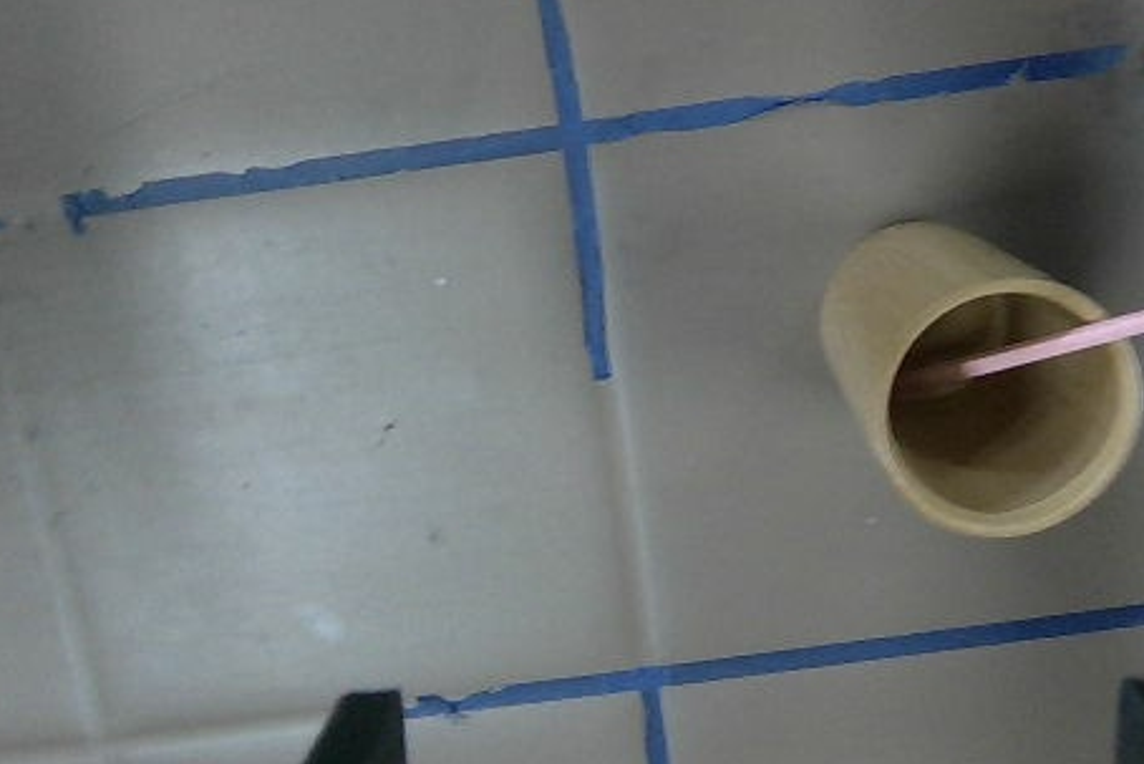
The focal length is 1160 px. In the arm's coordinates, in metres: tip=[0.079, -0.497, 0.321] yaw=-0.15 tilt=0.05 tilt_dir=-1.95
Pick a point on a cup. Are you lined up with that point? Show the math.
Cup: pixel (1011, 452)
Going straight down, the gripper lands at: (709, 317)
Offset right in the picture ≈ 0.105 m
Offset up in the picture ≈ -0.037 m
Picture right, in the arm's axes = (cos(yaw), sin(yaw)) = (cos(-0.15), sin(-0.15)) = (0.989, -0.149)
Picture up, in the arm's axes = (-sin(yaw), cos(yaw)) = (0.149, 0.989)
Move = offset right · picture right + offset up · picture up = 0.105 · (0.989, -0.149) + (-0.037) · (0.149, 0.989) = (0.098, -0.052) m
Target = tip + move = (0.079, -0.497) + (0.098, -0.052) = (0.177, -0.549) m
Length of the move = √(0.098² + (-0.052)²) = 0.111 m
Lined up (within 0.02 m)? 0.111 ≥ 0.02, so no
